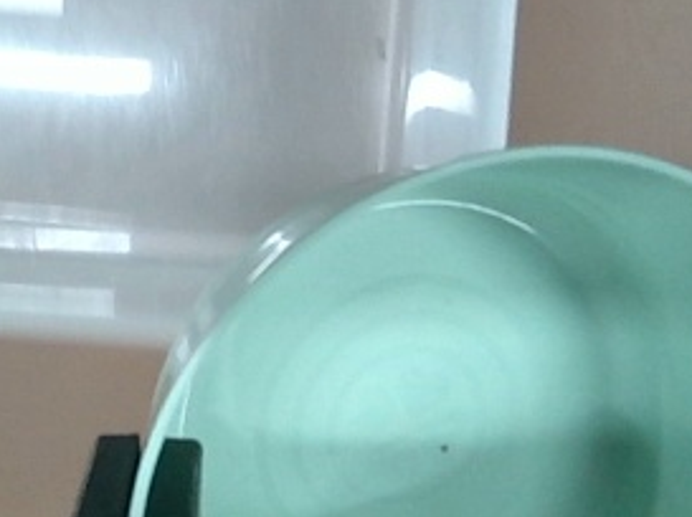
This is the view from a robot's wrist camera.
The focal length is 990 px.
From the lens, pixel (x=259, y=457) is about eight inches away.
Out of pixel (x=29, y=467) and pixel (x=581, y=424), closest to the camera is pixel (x=581, y=424).
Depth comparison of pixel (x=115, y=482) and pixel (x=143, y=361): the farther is pixel (x=143, y=361).
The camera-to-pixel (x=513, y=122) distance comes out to fifteen inches.
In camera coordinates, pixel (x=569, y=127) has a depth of fifteen inches.
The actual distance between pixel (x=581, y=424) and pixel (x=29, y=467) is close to ten inches.
